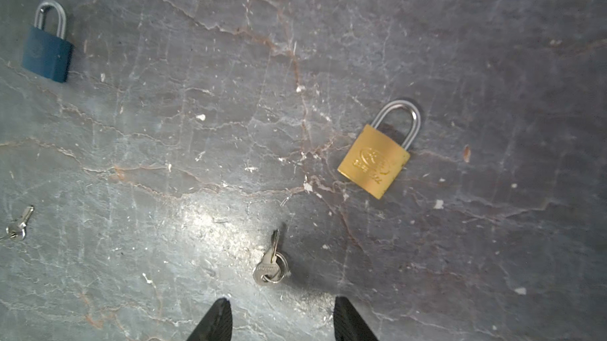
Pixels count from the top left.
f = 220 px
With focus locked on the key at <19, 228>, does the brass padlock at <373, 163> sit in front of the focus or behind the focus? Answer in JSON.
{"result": "in front of the focus"}
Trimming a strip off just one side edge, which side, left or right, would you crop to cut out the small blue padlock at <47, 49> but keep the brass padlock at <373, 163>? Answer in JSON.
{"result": "left"}
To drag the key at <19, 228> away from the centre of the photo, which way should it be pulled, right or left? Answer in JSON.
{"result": "left"}
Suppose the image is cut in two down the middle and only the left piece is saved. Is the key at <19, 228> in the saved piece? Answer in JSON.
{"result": "yes"}
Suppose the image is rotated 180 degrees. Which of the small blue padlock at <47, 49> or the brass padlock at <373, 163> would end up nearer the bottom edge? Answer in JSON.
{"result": "the small blue padlock"}
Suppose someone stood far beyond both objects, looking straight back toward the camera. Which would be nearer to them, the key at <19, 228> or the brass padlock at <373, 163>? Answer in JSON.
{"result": "the key"}
